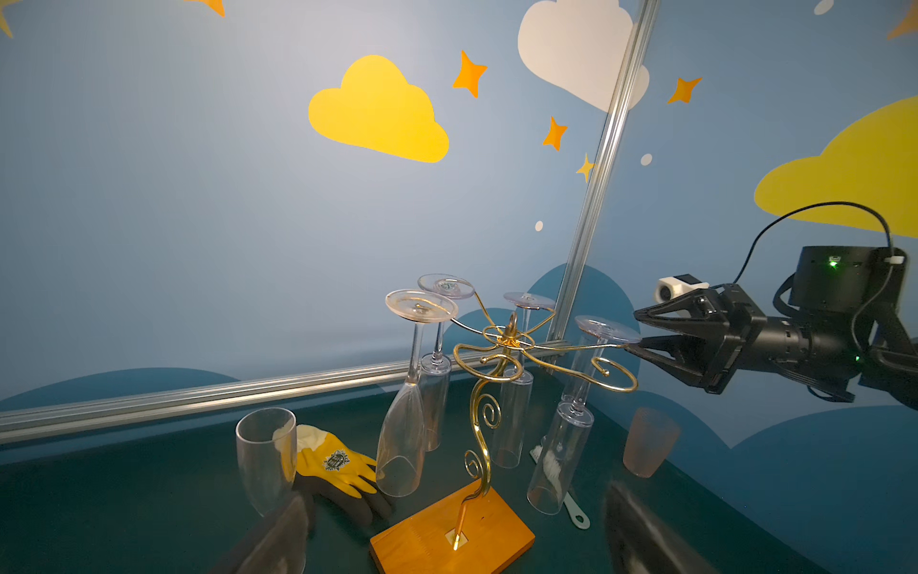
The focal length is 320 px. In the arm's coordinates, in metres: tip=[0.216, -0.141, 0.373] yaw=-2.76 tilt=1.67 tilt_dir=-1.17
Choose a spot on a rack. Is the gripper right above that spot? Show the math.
Rack: pixel (512, 342)
Going straight down, the gripper lands: below the picture
Offset right in the picture: about 0.078 m
Offset up in the picture: about 0.242 m
Picture right, in the arm's axes = (cos(yaw), sin(yaw)) = (cos(-2.76), sin(-2.76)) = (-0.928, -0.372)
Picture up, in the arm's axes = (-sin(yaw), cos(yaw)) = (0.372, -0.928)
Move = offset right * picture right + offset up * picture up = 0.078 * (-0.928, -0.372) + 0.242 * (0.372, -0.928) = (0.018, -0.254) m
Goal = tip + move = (0.216, -0.141) + (0.018, -0.254) = (0.234, -0.395) m
Length of the move = sqrt(0.018^2 + (-0.254)^2) = 0.255 m
Lined up (within 0.02 m)? 0.255 >= 0.02, so no
